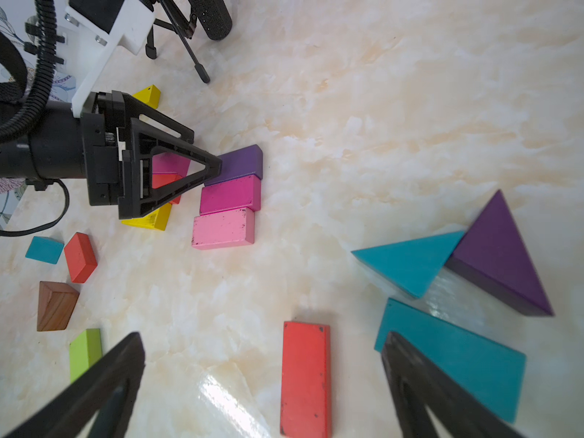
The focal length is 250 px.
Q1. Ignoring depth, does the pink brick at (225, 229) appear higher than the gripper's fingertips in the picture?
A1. Yes.

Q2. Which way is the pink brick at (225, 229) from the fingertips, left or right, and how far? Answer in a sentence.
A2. Centering the tool tip on the pink brick at (225, 229) calls for a sideways translation of 3.5 cm left.

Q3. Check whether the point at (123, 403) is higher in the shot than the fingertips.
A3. No.

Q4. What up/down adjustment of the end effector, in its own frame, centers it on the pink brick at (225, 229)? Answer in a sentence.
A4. For the arm to point straight at the pink brick at (225, 229), its up/down shift in the gripper frame is 2.4 cm down.

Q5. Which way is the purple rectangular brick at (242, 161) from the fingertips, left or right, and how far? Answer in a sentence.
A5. Centering the tool tip on the purple rectangular brick at (242, 161) calls for a sideways translation of 2.1 cm left.

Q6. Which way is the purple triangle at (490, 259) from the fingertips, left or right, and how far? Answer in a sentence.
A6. Centering the tool tip on the purple triangle at (490, 259) calls for a sideways translation of 11.2 cm right.

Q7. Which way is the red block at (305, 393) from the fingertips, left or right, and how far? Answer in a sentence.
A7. Centering the tool tip on the red block at (305, 393) calls for a sideways translation of 2.6 cm right.

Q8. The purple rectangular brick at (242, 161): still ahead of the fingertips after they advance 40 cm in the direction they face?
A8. no

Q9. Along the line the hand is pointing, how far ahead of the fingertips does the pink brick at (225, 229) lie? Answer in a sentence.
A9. Ignoring sideways offset, the pink brick at (225, 229) is ahead of the fingertips along the approach axis by 12.6 cm.

